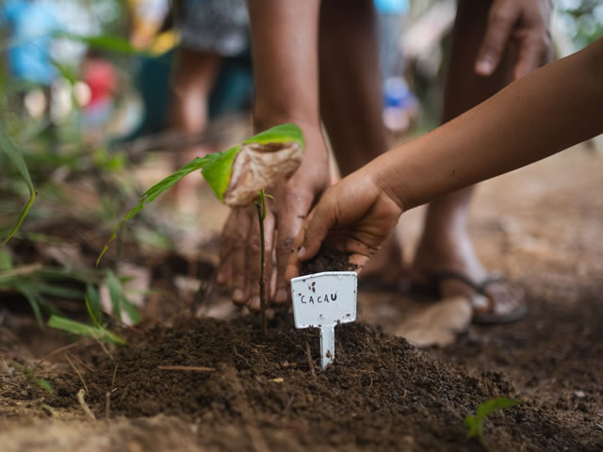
**Question:** Find the true width of the white plant marker. Roughly is fine.
**Answer:** 6 centimetres

**Question:** Tell me the width of the small green sprout at 239,179 in the real world. Roughly is fine.
**Answer:** 20 centimetres

**Question:** What's the distance from my viewpoint to the small green sprout at 239,179? Roughly is fine.
**Answer:** 58 centimetres

